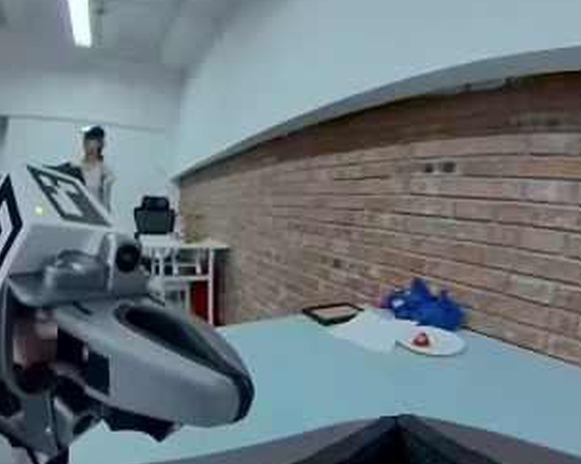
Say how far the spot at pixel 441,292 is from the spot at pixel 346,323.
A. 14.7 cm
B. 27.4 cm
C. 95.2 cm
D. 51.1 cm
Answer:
B. 27.4 cm
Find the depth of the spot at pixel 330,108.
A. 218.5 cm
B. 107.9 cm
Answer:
B. 107.9 cm
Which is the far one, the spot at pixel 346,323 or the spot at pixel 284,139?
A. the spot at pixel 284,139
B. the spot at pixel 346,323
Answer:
A. the spot at pixel 284,139
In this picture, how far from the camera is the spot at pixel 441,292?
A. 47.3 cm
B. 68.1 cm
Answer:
B. 68.1 cm
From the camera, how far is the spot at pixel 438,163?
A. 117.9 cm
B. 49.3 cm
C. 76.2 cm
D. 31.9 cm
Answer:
C. 76.2 cm
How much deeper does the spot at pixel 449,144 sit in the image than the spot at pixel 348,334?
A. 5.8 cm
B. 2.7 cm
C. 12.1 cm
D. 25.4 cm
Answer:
C. 12.1 cm
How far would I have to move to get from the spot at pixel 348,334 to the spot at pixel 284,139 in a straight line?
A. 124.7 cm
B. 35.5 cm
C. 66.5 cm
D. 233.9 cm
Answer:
A. 124.7 cm
